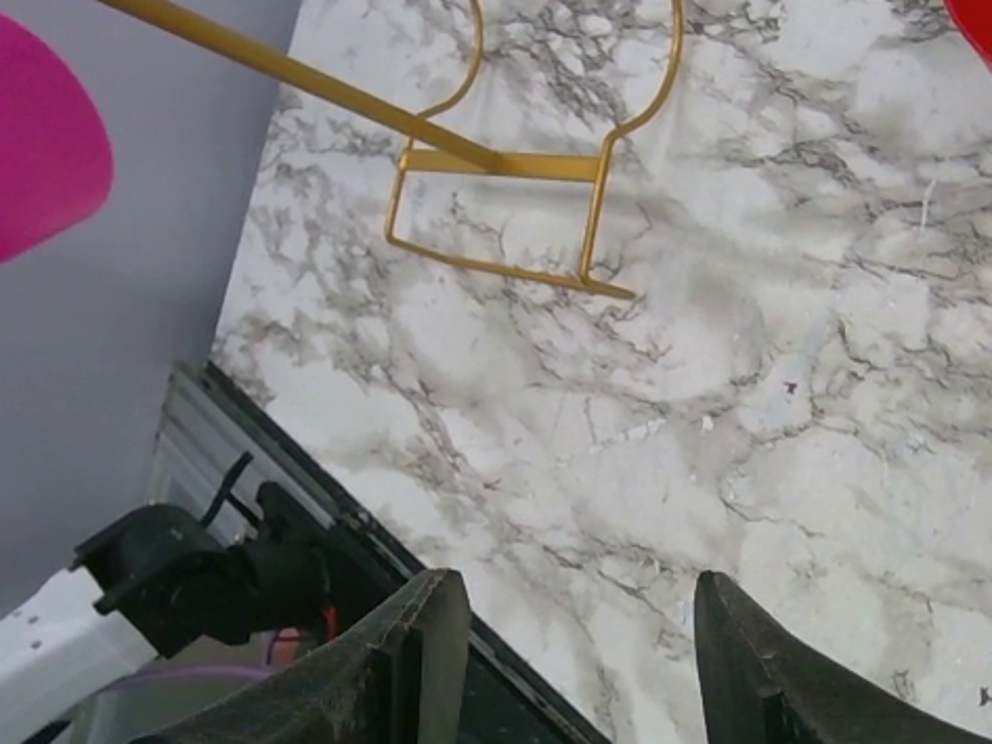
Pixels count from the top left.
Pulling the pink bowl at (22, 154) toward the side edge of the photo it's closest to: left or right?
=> left
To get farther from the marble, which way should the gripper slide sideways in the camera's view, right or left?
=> left
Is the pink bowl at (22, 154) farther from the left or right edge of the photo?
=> right
